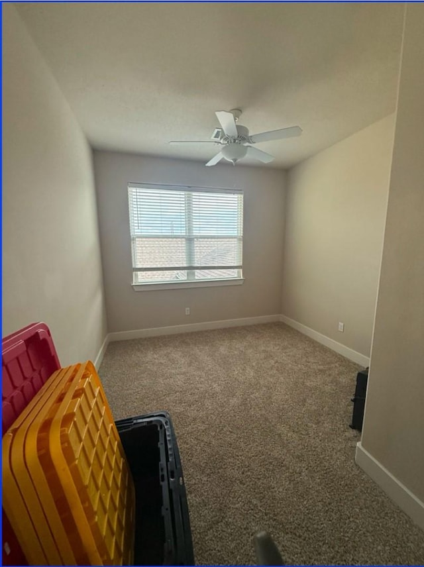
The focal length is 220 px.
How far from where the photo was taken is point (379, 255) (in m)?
2.36

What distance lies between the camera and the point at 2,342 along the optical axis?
2.43ft

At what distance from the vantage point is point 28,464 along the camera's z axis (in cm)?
56

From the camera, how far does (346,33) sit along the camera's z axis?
1289mm

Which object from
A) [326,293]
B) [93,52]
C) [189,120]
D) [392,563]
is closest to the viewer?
[392,563]

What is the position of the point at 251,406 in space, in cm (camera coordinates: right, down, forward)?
(34, 107, 191)

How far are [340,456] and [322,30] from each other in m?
2.61

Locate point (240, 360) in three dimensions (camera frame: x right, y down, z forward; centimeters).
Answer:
(35, 94, 270)

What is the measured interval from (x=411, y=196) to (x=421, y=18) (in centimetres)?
76

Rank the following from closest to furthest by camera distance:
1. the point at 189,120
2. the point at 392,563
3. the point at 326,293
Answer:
the point at 392,563, the point at 189,120, the point at 326,293

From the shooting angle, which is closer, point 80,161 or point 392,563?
point 392,563

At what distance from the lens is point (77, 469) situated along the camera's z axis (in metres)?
0.62

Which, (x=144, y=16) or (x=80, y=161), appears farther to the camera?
(x=80, y=161)

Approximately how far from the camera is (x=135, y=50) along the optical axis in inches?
55.0

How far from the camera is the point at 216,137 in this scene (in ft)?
6.95

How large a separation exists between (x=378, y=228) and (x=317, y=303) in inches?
50.5

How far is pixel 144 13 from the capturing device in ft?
3.84

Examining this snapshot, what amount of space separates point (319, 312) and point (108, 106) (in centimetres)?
342

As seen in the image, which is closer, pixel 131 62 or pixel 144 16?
pixel 144 16

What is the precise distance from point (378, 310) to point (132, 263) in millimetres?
2959

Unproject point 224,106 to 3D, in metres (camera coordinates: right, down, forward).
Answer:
(0.11, -1.58, 1.97)

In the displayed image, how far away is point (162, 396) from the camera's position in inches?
80.3

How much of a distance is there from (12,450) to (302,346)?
3069 mm
